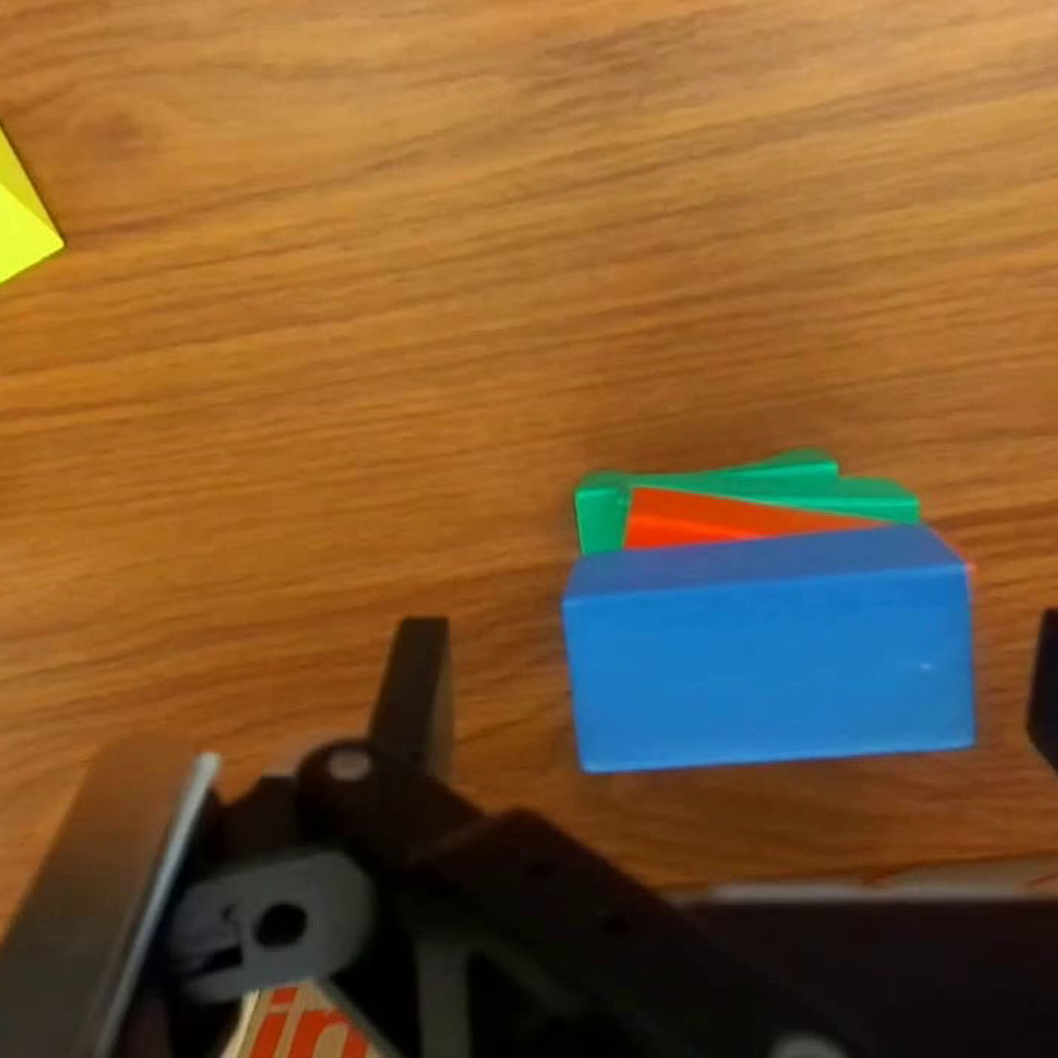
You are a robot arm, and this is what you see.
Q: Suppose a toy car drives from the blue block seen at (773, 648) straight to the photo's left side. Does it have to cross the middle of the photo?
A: yes
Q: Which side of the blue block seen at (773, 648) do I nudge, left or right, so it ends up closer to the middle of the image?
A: right
